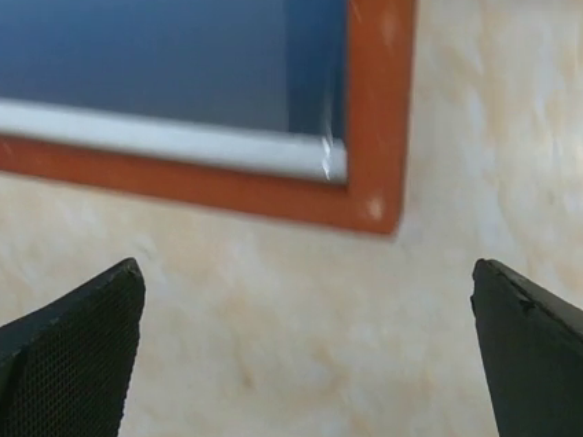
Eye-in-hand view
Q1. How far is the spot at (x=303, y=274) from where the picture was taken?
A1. The depth is 30.1 centimeters.

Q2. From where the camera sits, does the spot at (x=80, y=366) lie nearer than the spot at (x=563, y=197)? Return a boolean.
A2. true

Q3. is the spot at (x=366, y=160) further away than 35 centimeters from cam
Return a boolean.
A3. false

